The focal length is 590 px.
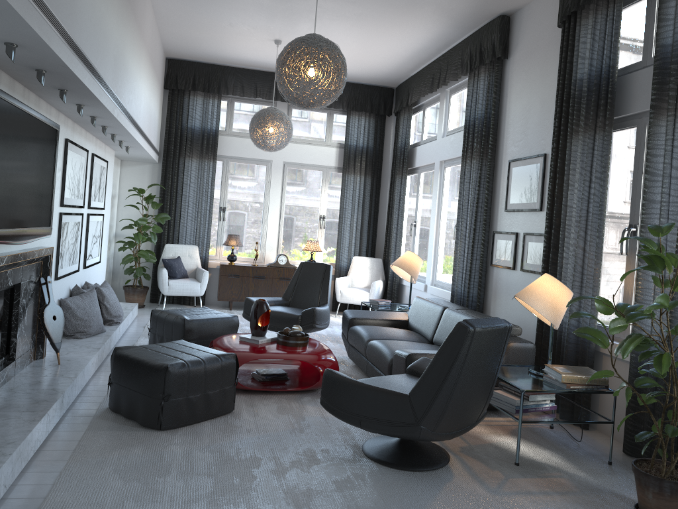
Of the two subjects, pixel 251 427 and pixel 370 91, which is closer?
pixel 251 427

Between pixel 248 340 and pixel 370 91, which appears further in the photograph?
pixel 370 91

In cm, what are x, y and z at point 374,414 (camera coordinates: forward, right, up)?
(288, 17, -90)

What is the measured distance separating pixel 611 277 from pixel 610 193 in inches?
22.6

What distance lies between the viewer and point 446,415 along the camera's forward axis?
282 cm

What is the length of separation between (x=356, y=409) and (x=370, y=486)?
364 millimetres

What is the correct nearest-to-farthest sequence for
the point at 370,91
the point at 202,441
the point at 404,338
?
the point at 202,441, the point at 404,338, the point at 370,91

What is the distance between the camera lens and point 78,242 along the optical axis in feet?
16.9

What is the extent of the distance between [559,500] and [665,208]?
1689 mm

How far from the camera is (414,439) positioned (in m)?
2.85

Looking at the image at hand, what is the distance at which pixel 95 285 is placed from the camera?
568cm

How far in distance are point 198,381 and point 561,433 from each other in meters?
2.31

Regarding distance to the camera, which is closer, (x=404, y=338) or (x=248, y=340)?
(x=248, y=340)

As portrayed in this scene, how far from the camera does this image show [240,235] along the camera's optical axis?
27.1 feet

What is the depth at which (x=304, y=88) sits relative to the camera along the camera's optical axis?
3.93m

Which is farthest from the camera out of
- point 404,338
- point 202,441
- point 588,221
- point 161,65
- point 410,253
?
point 161,65

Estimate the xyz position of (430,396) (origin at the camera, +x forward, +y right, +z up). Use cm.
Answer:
(277, 43, -78)

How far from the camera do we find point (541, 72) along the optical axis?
4.90 metres

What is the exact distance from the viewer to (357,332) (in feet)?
16.4

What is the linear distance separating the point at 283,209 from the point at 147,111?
8.63 ft

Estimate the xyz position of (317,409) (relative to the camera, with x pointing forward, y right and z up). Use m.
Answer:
(3.81, -0.14, -1.16)

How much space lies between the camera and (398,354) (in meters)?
3.94

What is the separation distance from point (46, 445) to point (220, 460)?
889 millimetres
